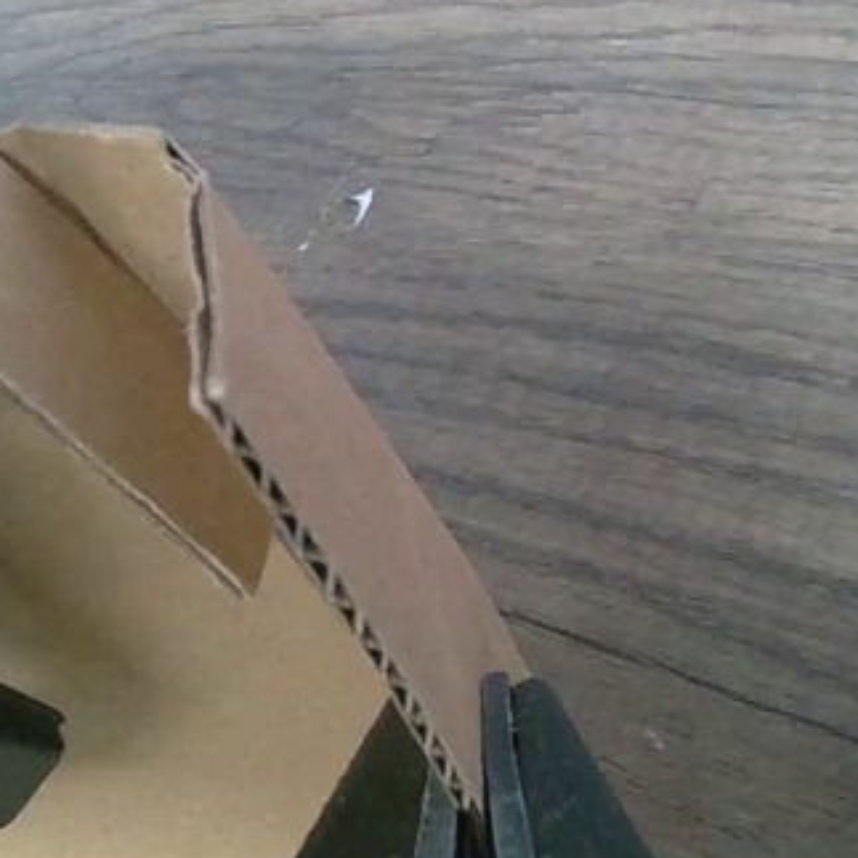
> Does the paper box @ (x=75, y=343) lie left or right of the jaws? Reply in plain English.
With respect to the fingers, the paper box @ (x=75, y=343) is located on the left.
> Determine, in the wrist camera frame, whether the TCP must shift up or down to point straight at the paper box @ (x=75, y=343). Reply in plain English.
Judging by the wrist camera, the tool tip reaches alignment with the paper box @ (x=75, y=343) by moving up.
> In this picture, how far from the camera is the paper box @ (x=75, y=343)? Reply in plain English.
The z-distance from the camera to the paper box @ (x=75, y=343) is 0.08 metres.
